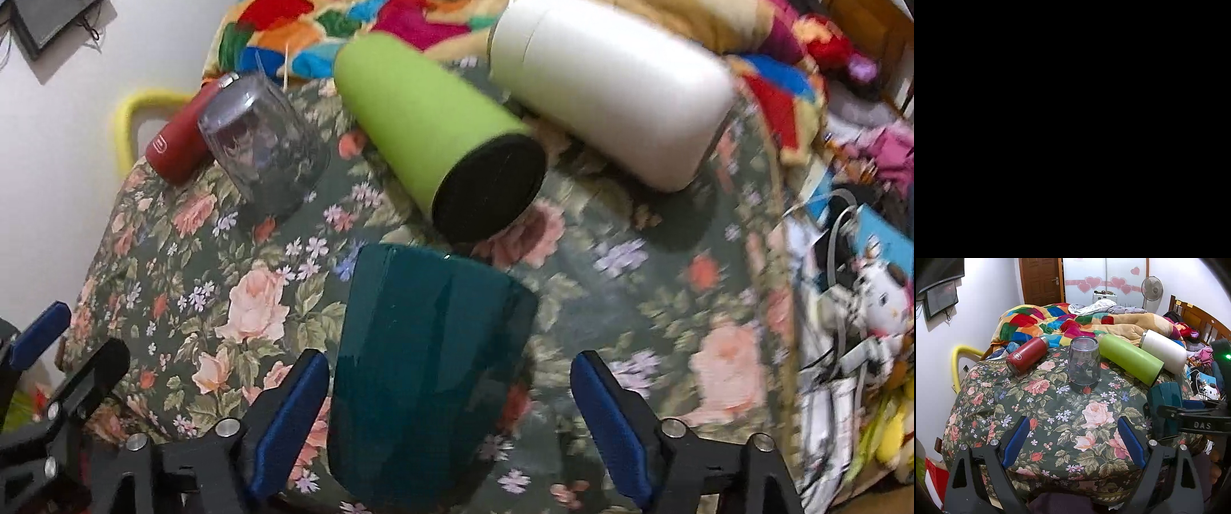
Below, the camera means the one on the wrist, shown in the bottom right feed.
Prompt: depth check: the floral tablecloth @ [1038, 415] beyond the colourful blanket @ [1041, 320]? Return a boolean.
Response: false

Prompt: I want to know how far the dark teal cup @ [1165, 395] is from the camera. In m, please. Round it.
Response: It's about 0.15 m away.

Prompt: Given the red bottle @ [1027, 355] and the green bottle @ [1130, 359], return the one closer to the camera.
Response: The green bottle is nearer the lens.

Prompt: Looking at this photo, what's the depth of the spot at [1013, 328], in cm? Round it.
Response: The spot at [1013, 328] sits about 58 cm away.

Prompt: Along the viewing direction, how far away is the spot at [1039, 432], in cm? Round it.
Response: The camera is 19 cm from the spot at [1039, 432].

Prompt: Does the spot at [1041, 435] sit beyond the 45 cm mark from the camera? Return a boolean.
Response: false

